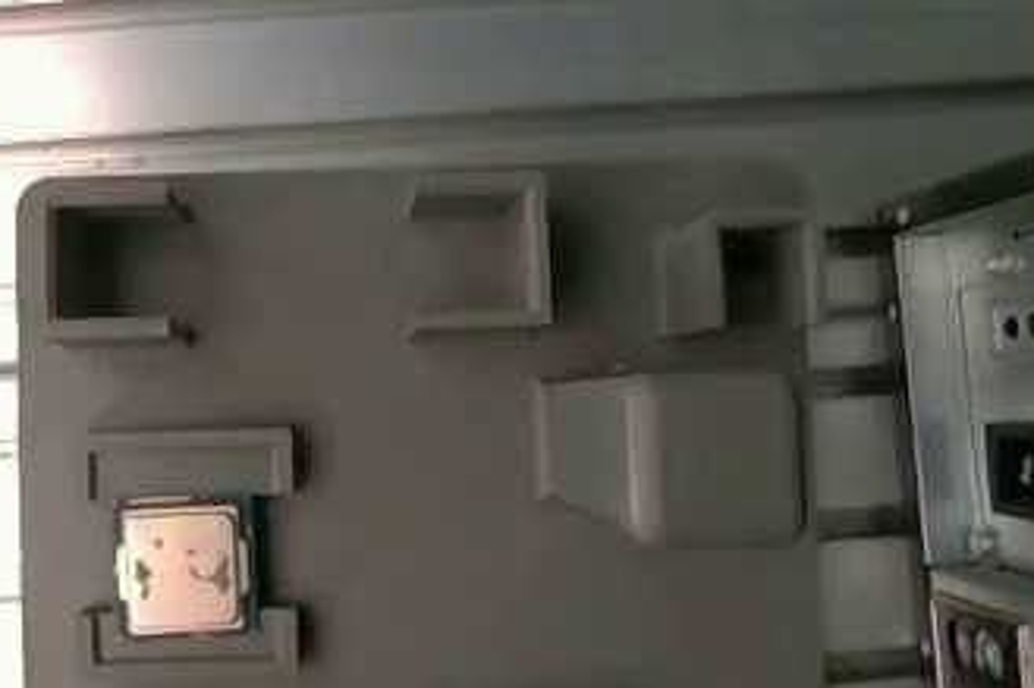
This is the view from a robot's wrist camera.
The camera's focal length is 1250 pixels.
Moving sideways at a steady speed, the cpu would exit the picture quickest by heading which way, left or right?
Left

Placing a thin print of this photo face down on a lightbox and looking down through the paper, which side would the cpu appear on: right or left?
Right

